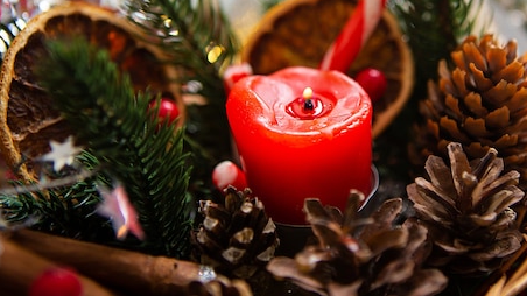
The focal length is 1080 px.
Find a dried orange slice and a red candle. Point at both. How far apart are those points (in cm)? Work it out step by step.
Dried orange slice: at (34, 101), depth: about 41.2 cm
Red candle: at (302, 138), depth: about 38.4 cm
Offset across the image: about 10.4 cm
Depth offset = 41.2 - 38.4 = 2.8 cm
Distance = sqrt(offset across the image^2 + depth offset^2) = sqrt(10.4^2 + 2.8^2) = 10.8 cm
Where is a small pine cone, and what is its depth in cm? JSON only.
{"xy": [486, 108], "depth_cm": 41.1}
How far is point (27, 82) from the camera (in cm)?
40.9
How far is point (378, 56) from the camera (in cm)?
47.3
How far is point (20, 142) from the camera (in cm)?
40.4
